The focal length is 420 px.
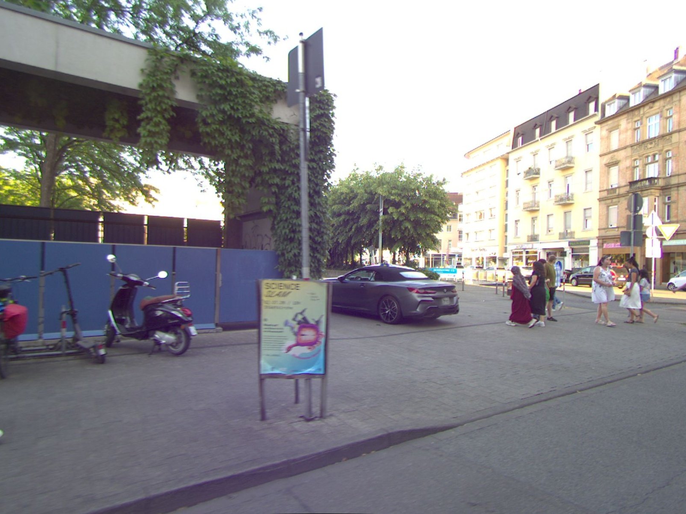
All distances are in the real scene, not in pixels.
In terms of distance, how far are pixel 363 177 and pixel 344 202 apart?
2.68m

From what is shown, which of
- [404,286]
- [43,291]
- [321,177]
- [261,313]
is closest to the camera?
[261,313]

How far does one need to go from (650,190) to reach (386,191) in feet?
91.2

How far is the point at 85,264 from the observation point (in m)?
6.81

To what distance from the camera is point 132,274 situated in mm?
6428

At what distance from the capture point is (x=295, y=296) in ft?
12.9

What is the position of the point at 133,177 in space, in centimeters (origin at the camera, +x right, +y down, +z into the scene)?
(-1125, -409, 2225)

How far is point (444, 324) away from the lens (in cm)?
1029

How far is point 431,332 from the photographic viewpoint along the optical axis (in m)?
9.08

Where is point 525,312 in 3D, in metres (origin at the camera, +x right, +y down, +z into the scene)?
(4.52, 1.32, 10.72)

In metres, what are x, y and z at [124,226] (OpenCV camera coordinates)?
(-5.57, -0.74, 10.55)

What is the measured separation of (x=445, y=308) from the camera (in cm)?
1031

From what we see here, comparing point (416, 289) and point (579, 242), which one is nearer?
point (416, 289)

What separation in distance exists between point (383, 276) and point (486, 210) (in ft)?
195

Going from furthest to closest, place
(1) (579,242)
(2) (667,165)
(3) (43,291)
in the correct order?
(1) (579,242) > (2) (667,165) > (3) (43,291)

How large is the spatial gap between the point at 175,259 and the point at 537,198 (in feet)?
178

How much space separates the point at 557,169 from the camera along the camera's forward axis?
1997 inches

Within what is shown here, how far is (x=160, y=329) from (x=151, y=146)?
3.14m

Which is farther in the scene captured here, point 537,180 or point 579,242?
point 537,180

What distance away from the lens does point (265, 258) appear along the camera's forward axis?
8.69 metres

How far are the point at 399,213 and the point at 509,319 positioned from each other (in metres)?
13.5

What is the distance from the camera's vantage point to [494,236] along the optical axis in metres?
63.5

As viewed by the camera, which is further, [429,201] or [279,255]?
[429,201]
